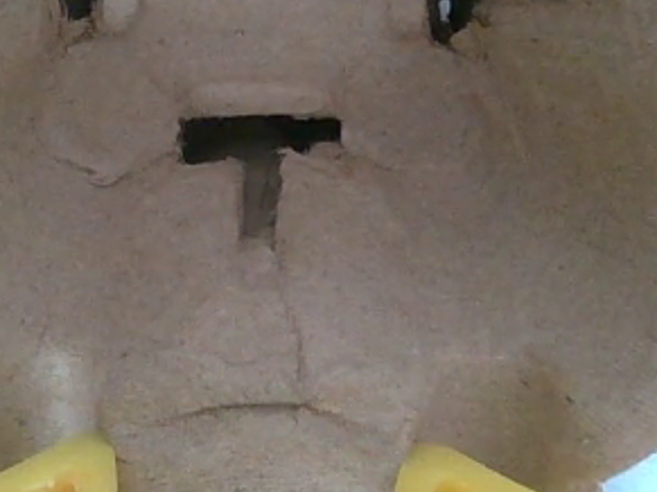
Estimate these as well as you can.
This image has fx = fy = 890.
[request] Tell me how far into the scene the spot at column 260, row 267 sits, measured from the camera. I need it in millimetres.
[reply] 97
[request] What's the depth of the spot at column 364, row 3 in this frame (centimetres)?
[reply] 11.1
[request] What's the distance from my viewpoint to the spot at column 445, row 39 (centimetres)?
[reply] 11.4
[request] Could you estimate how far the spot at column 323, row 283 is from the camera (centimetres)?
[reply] 9.7
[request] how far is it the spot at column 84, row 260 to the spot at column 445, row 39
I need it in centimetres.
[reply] 5.3
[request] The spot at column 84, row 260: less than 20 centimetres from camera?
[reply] Yes.
